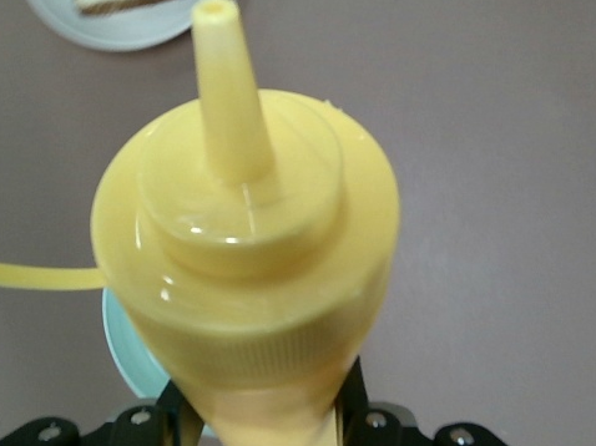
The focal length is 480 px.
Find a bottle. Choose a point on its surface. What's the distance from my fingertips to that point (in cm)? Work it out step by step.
Where the fingertips would meet: pixel (274, 380), depth ≈ 16.4 cm
Bottle: pixel (246, 214), depth ≈ 8.3 cm
Ahead = object depth - fingertip depth = 8.3 - 16.4 = -8.1 cm
Right of the fingertips ≈ 0.1 cm
Down from the fingertips ≈ -5.8 cm
Distance = √(ahead² + right² + down²) = √((-8.1)² + 0.1² + (-5.8)²) = 10.0 cm
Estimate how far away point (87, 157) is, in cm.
41.9
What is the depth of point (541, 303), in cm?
37.7
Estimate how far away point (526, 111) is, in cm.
38.6
